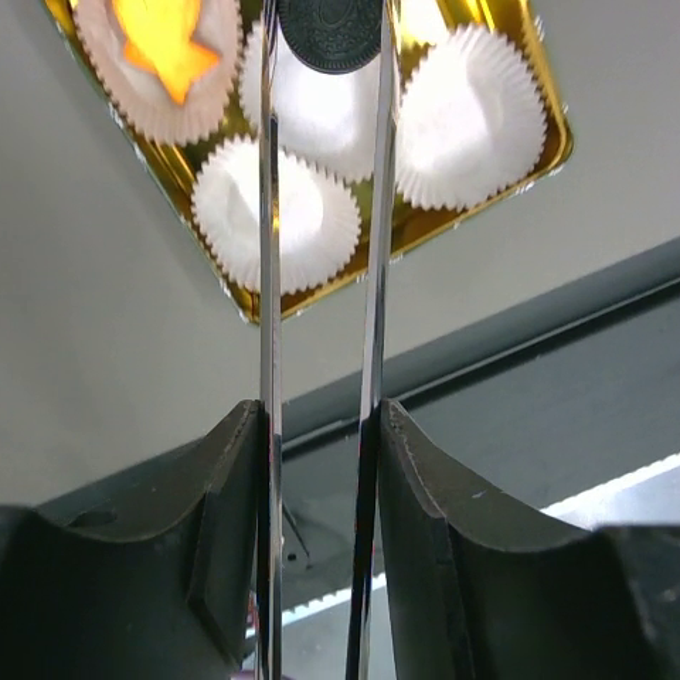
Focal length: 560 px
<question>Which side of the frame should the arm head for if it wants to avoid the orange star cookie @ (159,43): left or right?
A: right
B: left</question>
<answer>A</answer>
<question>If a person looks straight into the lens, is the cups @ (286,213) on their right side relative to the orange star cookie @ (159,43)?
A: no
B: yes</question>
<answer>A</answer>
